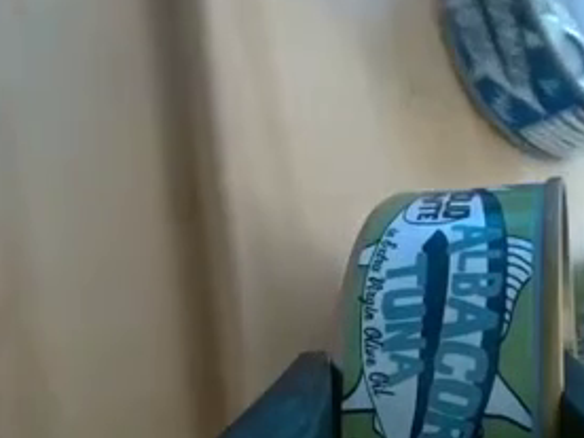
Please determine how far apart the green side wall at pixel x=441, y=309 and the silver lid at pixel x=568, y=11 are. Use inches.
5.5in

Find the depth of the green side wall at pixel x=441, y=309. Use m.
0.091m

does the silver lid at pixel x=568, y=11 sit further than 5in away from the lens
Yes

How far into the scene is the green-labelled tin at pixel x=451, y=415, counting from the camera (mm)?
85mm

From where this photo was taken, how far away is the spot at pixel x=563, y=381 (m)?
0.086m

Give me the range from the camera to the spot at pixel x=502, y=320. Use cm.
8.6cm

